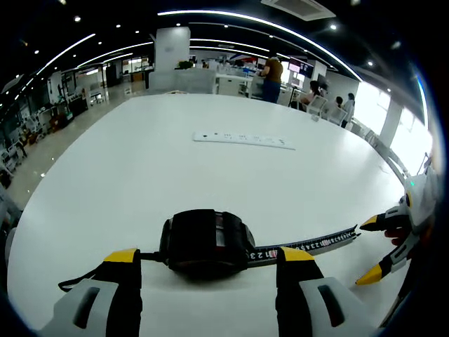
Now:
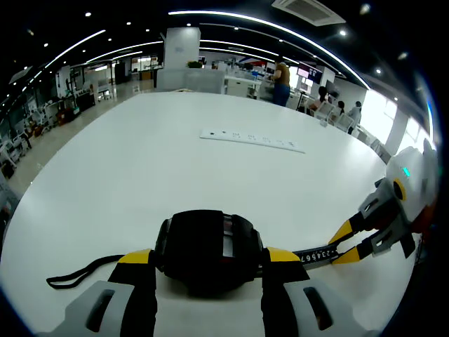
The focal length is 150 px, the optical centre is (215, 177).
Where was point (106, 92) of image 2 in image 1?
[99, 95]
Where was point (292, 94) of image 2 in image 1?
[284, 89]
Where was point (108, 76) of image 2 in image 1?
[99, 79]
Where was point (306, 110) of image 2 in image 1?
[298, 105]
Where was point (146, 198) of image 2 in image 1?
[146, 201]
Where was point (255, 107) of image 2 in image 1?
[247, 105]
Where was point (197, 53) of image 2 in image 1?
[187, 52]
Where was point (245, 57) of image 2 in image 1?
[236, 54]
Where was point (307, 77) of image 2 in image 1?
[299, 72]
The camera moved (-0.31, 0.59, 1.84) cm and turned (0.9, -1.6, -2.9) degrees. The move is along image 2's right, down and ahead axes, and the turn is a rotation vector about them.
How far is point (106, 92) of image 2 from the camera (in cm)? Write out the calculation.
Match in image 1: (99, 95)
Lens distortion: too large to triangulate
Depth by eye ≈ 342.6 cm
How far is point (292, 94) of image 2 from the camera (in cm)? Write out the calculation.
Match in image 1: (284, 89)
Lens distortion: too large to triangulate
Depth by eye ≈ 271.3 cm
